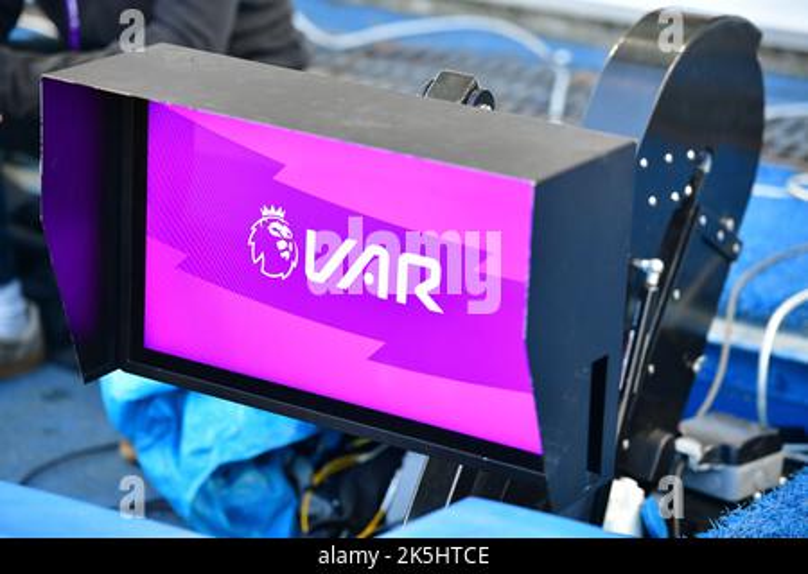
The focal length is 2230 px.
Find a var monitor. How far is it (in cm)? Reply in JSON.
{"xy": [345, 255], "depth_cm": 232.3}
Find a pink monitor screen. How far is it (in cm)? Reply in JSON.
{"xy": [342, 273], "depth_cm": 233.7}
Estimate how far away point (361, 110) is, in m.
2.289
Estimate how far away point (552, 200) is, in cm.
213.4
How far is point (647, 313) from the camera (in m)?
2.949
